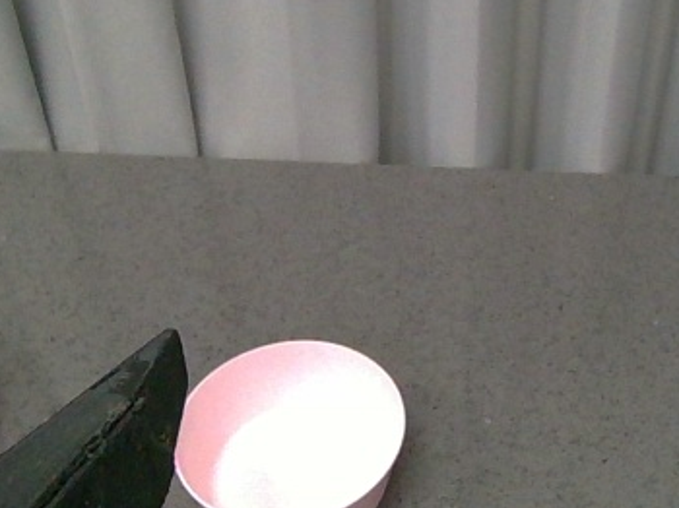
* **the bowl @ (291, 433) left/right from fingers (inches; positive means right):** -3
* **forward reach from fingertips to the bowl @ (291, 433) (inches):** 9
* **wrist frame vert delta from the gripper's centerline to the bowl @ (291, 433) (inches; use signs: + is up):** -11
